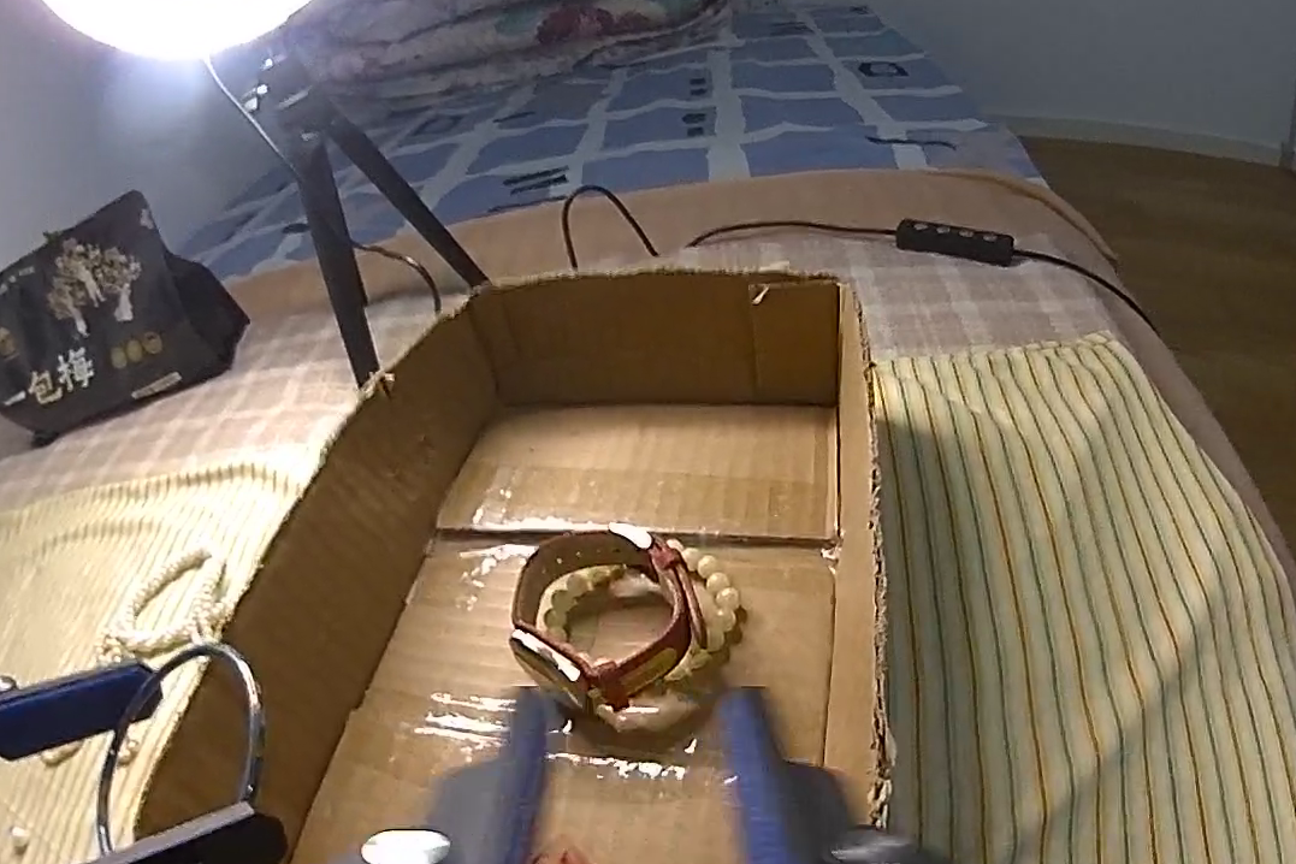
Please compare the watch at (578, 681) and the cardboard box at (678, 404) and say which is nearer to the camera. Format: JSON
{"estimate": "watch"}
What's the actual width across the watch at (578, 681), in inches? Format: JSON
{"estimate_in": 2.2}
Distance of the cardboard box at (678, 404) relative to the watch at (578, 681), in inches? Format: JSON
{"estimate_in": 5.9}
